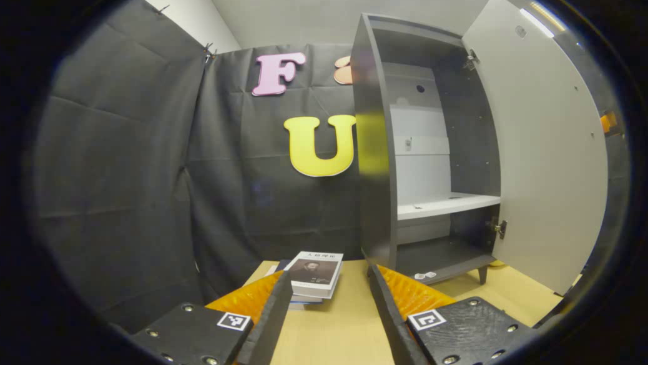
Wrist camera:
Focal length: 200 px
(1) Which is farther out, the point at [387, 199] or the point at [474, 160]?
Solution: the point at [474, 160]
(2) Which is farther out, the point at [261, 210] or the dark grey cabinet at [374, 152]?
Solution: the point at [261, 210]
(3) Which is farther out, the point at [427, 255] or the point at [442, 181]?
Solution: the point at [442, 181]
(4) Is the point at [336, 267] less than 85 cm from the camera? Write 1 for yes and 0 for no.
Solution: 1
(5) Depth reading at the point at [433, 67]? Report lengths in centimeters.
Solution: 67.9 cm
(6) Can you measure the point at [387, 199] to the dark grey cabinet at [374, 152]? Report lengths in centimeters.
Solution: 15.3 cm
